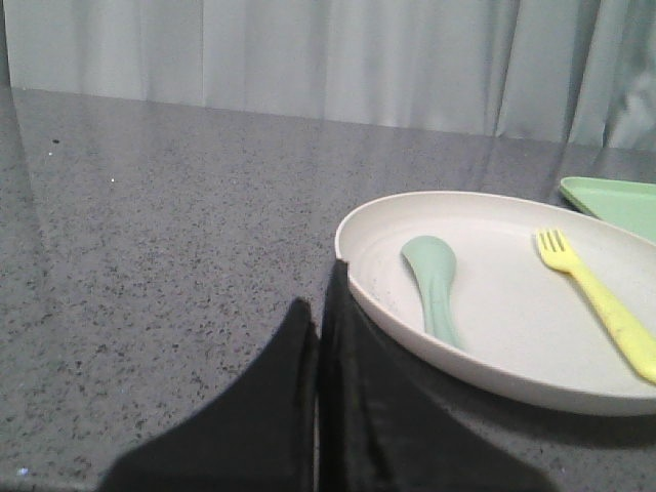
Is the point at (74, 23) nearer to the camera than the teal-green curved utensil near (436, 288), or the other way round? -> teal-green curved utensil near (436, 288)
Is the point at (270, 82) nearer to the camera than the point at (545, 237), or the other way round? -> point at (545, 237)
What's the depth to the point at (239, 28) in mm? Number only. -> 714
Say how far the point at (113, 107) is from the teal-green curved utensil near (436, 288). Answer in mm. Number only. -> 586
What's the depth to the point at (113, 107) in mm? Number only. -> 708
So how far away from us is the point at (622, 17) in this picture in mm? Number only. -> 688
